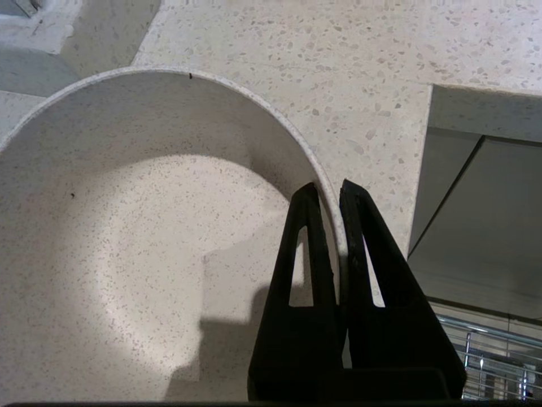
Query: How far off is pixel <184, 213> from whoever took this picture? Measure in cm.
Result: 18.0 cm
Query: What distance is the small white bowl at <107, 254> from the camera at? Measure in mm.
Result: 179 mm
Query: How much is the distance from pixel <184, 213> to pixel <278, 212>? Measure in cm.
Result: 4.6 cm
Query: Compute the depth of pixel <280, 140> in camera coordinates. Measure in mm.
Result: 136 mm
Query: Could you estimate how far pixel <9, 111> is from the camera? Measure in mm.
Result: 254 mm
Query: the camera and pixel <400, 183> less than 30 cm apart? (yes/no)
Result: yes
